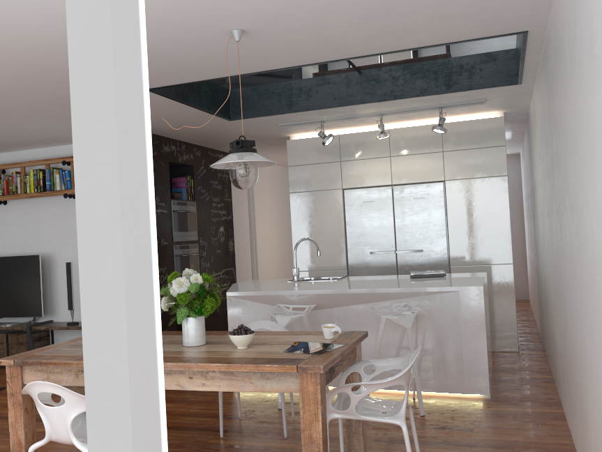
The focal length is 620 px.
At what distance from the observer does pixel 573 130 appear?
9.14 ft

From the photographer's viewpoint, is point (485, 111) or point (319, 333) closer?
point (319, 333)

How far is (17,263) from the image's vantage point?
7.00 m

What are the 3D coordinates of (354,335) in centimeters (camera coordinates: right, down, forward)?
(31, 63, 359)

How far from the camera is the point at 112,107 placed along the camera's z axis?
39.2 inches

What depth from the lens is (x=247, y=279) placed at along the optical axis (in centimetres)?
907

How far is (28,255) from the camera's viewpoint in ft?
22.8

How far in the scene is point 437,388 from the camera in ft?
15.8

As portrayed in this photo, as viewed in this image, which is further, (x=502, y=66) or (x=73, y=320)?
(x=73, y=320)

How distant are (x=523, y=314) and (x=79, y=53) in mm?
8941

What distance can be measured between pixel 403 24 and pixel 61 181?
185 inches

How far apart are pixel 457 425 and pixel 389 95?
2.90 meters

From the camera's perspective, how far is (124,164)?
1011 millimetres

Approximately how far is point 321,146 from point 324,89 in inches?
52.6

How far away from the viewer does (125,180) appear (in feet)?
3.31

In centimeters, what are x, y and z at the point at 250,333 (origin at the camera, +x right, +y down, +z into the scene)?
(-28, 58, 333)

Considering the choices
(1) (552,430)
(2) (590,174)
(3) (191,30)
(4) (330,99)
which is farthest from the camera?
(4) (330,99)

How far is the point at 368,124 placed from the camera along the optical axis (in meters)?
6.85

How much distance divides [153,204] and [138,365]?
0.92 feet

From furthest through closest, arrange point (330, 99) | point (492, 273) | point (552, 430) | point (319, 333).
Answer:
1. point (492, 273)
2. point (330, 99)
3. point (552, 430)
4. point (319, 333)

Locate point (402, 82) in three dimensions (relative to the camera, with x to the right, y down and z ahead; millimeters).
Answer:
(913, -1286, 5570)

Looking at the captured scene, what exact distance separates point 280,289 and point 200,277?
6.07ft

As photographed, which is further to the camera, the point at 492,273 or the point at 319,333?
the point at 492,273
